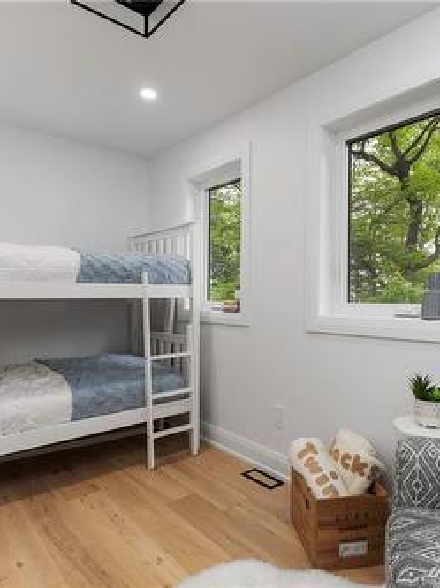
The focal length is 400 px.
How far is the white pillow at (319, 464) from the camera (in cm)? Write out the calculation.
Endpoints: (297, 438), (335, 497)
Real size ≈ 30.6 cm
Size in the image = √((335 − 297)² + (497 − 438)²) = 70 px
Distance from the camera = focal length × real size / size in the image = 400 × 30.6 / 70 = 174.9 cm
